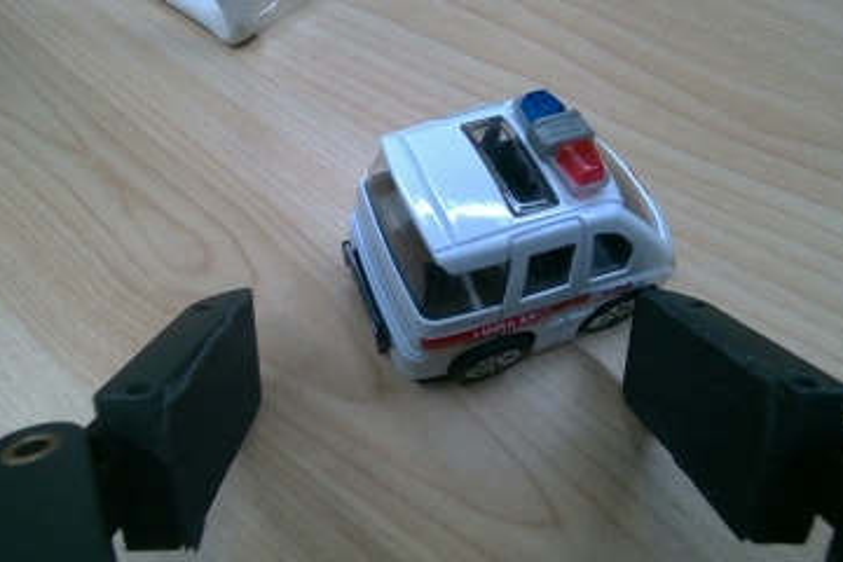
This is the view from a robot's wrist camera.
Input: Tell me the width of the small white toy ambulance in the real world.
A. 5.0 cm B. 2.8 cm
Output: A. 5.0 cm
